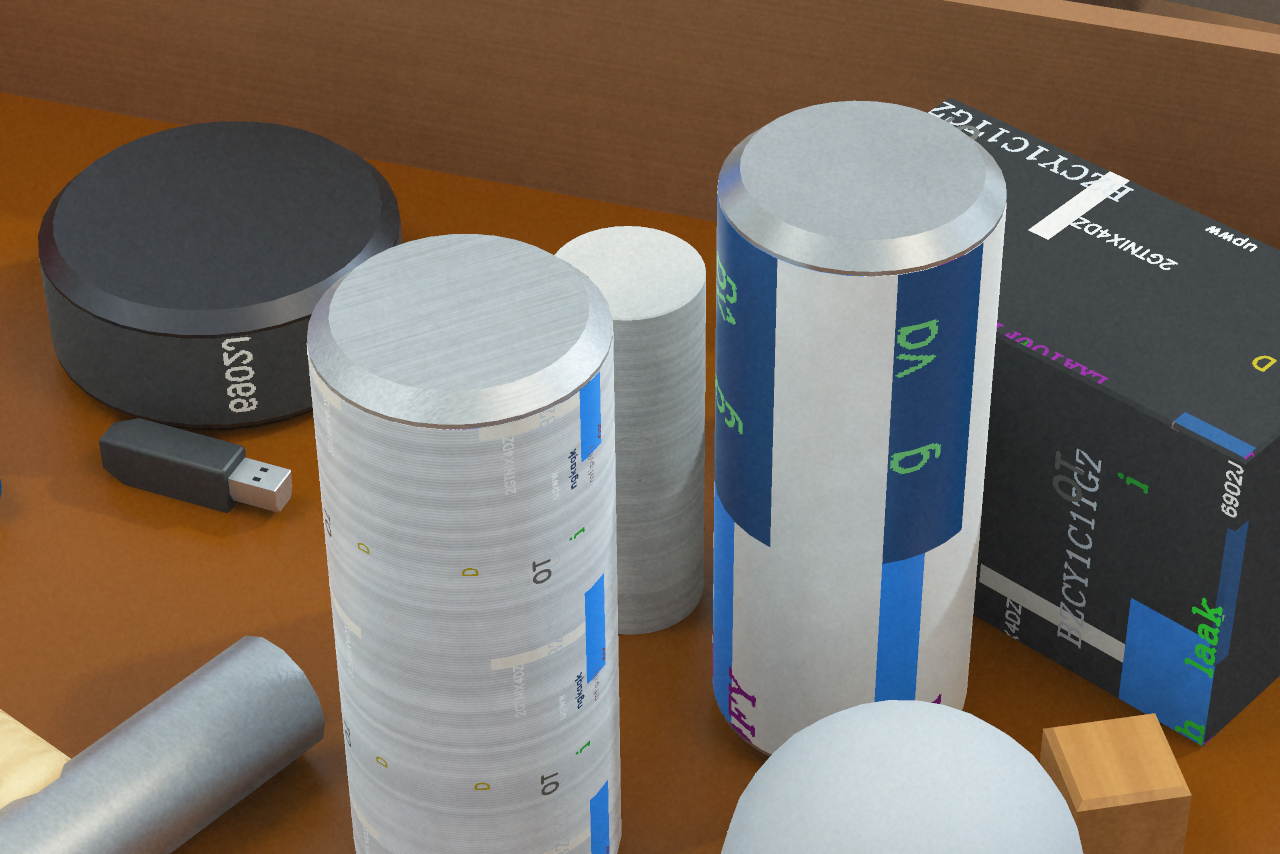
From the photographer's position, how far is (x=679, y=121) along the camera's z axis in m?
0.771

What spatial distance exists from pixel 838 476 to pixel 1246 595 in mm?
97

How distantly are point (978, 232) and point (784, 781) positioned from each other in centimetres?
10.4

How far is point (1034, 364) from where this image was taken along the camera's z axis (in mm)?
619

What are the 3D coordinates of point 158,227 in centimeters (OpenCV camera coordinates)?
(-11.2, -4.7, 72.6)

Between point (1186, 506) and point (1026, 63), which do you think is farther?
point (1026, 63)

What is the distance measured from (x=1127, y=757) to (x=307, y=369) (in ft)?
0.713

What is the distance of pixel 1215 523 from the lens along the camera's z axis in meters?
0.605

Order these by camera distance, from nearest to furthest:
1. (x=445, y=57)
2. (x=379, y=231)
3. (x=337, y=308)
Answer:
(x=337, y=308) → (x=379, y=231) → (x=445, y=57)

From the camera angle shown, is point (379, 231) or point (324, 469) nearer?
point (324, 469)

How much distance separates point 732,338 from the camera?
578 mm

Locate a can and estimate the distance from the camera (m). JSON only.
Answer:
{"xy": [850, 412], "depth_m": 0.571}

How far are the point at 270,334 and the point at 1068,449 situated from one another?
18.9 centimetres

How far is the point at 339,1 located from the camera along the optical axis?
2.563 feet

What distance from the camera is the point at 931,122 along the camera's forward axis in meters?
0.580

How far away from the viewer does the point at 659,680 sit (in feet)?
2.156

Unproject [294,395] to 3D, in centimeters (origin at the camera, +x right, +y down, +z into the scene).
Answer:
(-8.0, -0.7, 71.7)

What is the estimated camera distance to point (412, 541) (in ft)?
1.759
